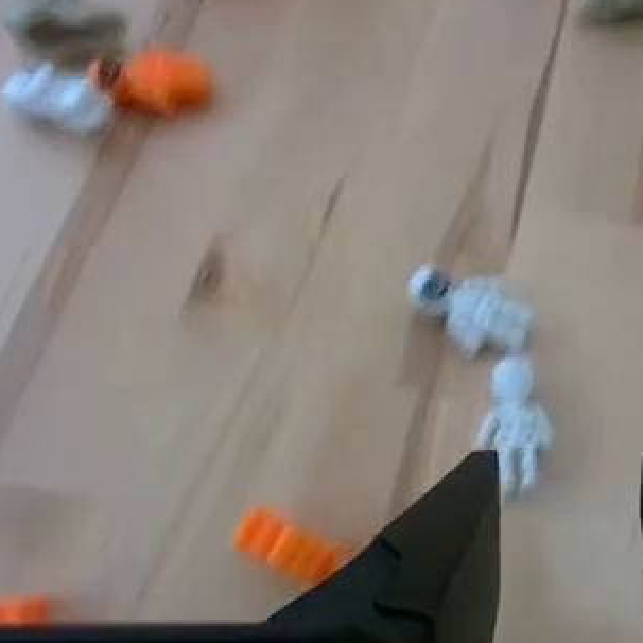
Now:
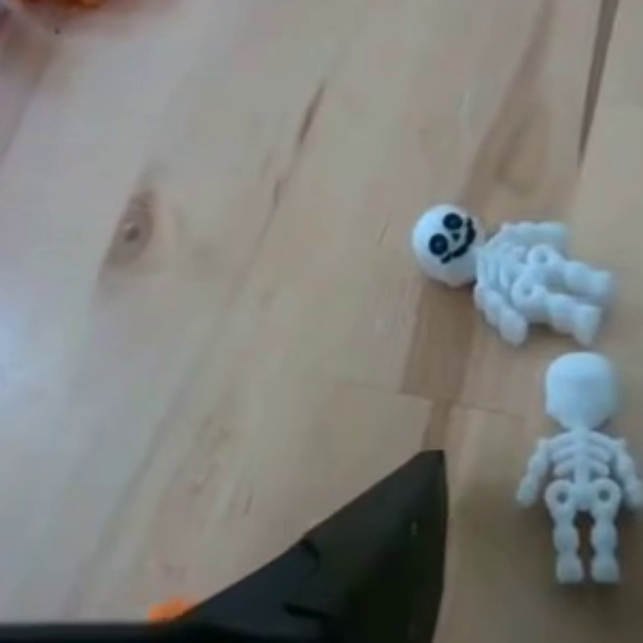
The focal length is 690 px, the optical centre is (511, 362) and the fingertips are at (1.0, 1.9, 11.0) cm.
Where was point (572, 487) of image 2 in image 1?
[510, 434]
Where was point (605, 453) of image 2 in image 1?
[530, 415]
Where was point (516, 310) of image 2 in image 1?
[474, 332]
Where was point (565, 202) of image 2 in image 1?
[503, 264]
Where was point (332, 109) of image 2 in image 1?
[348, 197]
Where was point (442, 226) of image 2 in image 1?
[429, 278]
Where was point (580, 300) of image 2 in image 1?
[513, 325]
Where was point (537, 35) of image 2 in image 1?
[483, 163]
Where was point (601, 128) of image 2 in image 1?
[526, 219]
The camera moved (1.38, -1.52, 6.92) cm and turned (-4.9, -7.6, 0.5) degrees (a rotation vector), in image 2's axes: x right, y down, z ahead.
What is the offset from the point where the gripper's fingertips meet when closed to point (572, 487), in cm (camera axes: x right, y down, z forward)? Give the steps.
Same point in image 1: (510, 434)
Lens distortion: small
Without the rotation = (510, 434) rotated by (4.9, 7.6, -0.5) degrees = (602, 375)
Shift in y = 375 - 487 = -112 px
Pixels from centre = 375 - 362 = 13 px
Depth = (focal length * move down - pixels from centre * move ahead) / shift = (690 * (-1.52) - 13 * 6.92) / (-112) = (-1048.8 - 89.96) / (-112) = -1138.76 / (-112) = 10.2 cm
Right of the camera = (x - centre x) * depth / focal length = (572 - 511) * 10.2 / 690 = 0.9 cm
Down from the camera = (y - centre y) * depth / focal length = (487 - 362) * 10.2 / 690 = 1.8 cm
Offset = (right, down, depth) - fingertips = (0.9, 1.8, 10.2) - (1.0, 1.9, 11.0) = (-0.1, -0.1, -0.8) cm
Between the fingers? yes
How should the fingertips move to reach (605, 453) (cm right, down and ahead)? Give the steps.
Same point in image 1: (530, 415)
Lens distortion: small
Without the rotation = (530, 415) rotated by (4.9, 7.6, -0.5) degrees = (623, 356)
Shift in y = 356 - 453 = -97 px
Pixels from centre = 356 - 362 = -6 px
Depth = (focal length * move down - pixels from centre * move ahead) / shift = (690 * (-1.52) - (-6) * 6.92) / (-97) = (-1048.8 - (-41.52)) / (-97) = -1007.28 / (-97) = 10.4 cm
Right of the camera = (x - centre x) * depth / focal length = (605 - 511) * 10.4 / 690 = 1.4 cm
Down from the camera = (y - centre y) * depth / focal length = (453 - 362) * 10.4 / 690 = 1.4 cm
Offset = (right, down, depth) - fingertips = (1.4, 1.4, 10.4) - (1.0, 1.9, 11.0) = (0.4, -0.5, -0.6) cm
Between the fingers? yes
